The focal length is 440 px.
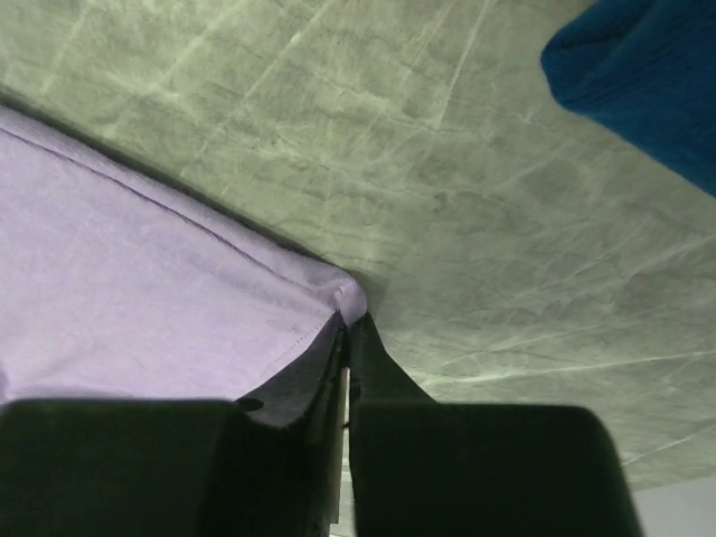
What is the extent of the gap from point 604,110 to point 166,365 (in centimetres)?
19.1

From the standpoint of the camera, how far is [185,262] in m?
0.13

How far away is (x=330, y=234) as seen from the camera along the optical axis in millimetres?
120

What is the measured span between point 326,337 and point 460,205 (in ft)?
0.16

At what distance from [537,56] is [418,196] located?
0.04m

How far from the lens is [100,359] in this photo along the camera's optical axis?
19.4cm

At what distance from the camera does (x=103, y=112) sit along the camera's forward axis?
9.9 centimetres

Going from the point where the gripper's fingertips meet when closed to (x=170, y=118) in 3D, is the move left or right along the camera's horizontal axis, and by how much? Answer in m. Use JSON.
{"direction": "left", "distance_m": 0.039}

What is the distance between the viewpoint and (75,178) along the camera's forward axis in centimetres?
11.3

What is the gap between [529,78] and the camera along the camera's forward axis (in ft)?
0.27

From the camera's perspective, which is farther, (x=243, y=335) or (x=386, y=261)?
(x=243, y=335)

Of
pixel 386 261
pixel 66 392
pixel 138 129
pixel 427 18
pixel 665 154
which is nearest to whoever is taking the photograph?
pixel 665 154

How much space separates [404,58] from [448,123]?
16 mm

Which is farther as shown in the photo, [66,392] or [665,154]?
[66,392]

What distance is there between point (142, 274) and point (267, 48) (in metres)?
0.09

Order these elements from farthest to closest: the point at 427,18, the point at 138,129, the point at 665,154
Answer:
the point at 138,129 → the point at 427,18 → the point at 665,154

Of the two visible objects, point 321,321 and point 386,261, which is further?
point 321,321

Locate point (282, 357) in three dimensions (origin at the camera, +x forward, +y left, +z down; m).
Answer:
(0.172, 0.033, 0.036)

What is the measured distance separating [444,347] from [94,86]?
0.13 metres

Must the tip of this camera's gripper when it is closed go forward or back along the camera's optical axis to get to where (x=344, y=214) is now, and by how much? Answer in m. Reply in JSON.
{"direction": "back", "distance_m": 0.035}

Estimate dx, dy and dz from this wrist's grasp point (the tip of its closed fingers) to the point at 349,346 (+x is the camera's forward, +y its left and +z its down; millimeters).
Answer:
(-36, -1, 2)

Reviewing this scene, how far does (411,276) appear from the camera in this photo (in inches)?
5.13

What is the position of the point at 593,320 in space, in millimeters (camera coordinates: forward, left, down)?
(137, -71, 17)

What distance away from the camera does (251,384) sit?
0.20 m

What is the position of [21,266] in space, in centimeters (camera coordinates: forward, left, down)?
(14.6, 11.6, 0.0)

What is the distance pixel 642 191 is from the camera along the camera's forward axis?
0.10 meters

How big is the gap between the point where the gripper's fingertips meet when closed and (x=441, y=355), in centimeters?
3.8
